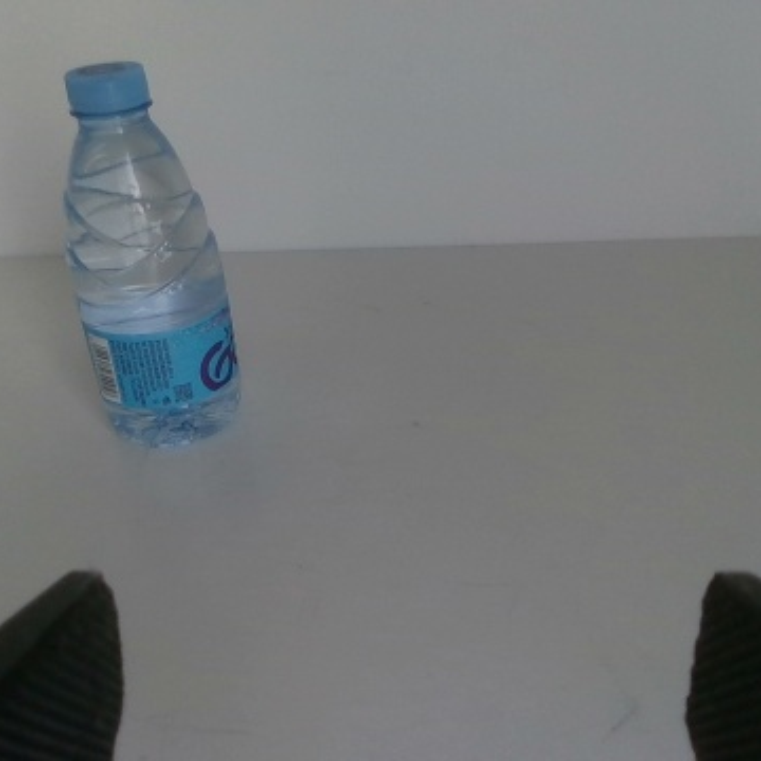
To reach the bottle, the hand has to go left.
The separation between the fingertips and the blue cap measures 0.300 meters.
The remaining forward travel before the fingers are even with the bottle is 0.275 meters.
